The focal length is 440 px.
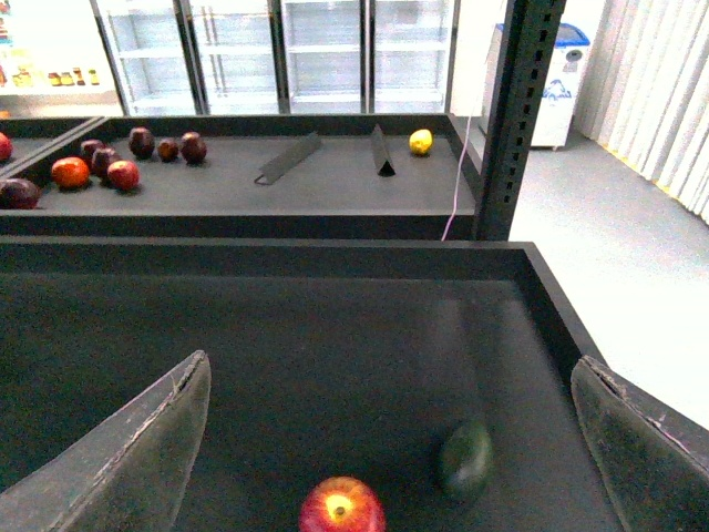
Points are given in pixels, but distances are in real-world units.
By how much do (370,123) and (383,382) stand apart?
41.85 inches

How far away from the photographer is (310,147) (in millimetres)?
1353

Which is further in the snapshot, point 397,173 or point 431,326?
point 397,173

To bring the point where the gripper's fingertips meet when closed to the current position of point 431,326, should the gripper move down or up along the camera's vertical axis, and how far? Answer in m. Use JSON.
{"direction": "down", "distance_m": 0.066}

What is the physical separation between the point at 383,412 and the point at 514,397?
0.18 m

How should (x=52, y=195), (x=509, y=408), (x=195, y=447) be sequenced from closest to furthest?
(x=195, y=447), (x=509, y=408), (x=52, y=195)

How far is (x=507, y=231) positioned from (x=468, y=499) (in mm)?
479

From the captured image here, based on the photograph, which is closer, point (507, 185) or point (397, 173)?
point (507, 185)

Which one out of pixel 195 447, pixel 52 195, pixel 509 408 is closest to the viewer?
pixel 195 447

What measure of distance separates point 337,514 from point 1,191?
1.04 meters

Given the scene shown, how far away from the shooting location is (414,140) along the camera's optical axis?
131.3cm

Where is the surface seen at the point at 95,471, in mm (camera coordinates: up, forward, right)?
(-29, 64, -38)

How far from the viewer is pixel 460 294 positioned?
78.3 centimetres

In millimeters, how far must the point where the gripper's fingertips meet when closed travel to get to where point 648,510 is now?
54

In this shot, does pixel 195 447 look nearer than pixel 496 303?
Yes

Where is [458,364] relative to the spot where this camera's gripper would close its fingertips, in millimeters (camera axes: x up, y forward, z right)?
(-112, 542, 142)

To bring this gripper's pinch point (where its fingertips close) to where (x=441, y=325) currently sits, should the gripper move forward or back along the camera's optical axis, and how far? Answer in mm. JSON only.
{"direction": "forward", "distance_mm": 612}

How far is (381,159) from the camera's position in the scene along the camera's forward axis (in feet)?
4.04

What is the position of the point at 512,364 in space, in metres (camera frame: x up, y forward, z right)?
(-0.135, 0.642, 0.230)

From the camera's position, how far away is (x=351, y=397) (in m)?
0.59

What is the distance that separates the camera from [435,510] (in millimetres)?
452

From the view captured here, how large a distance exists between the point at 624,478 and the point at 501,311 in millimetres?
689

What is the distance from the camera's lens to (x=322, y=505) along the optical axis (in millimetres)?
407

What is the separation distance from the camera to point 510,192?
742mm

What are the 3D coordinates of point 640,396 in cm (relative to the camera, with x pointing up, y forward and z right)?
(-2.4, 8.3, 5.4)

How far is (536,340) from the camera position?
68.3 centimetres

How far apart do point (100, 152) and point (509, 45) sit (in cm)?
103.7
